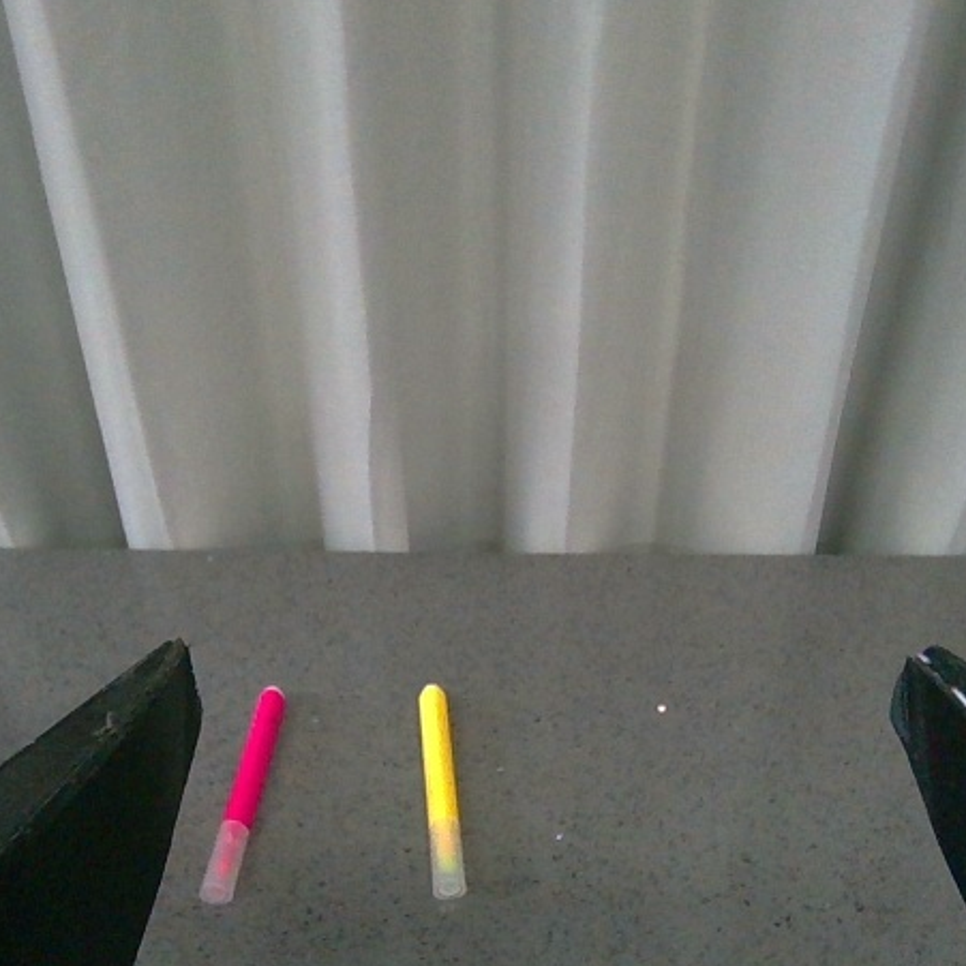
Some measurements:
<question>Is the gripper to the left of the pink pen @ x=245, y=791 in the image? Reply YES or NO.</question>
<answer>NO.</answer>
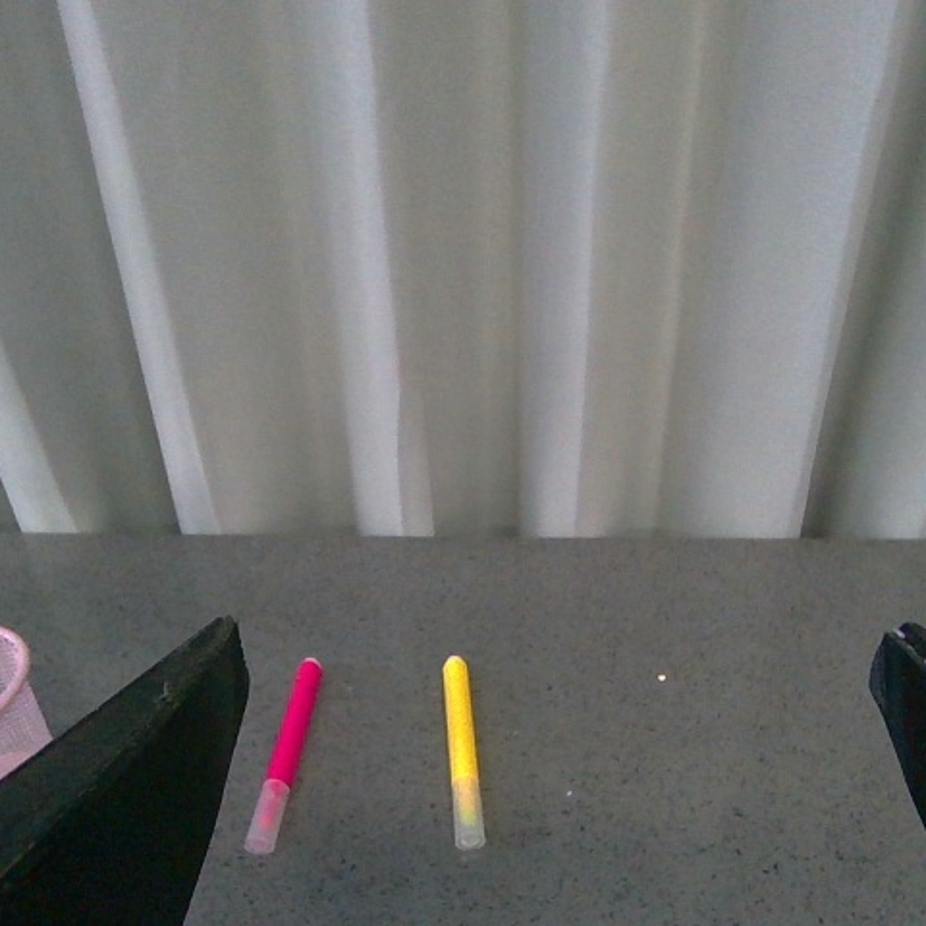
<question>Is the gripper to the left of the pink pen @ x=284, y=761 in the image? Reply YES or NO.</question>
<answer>NO.</answer>
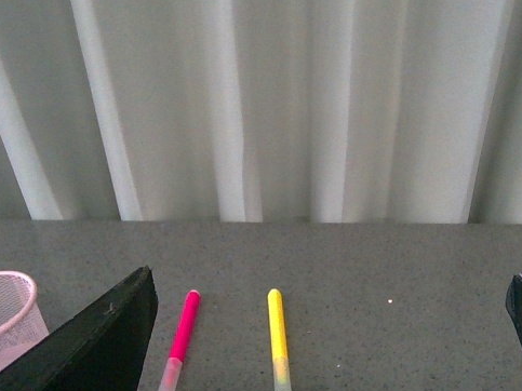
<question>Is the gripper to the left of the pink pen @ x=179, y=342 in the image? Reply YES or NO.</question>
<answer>NO.</answer>
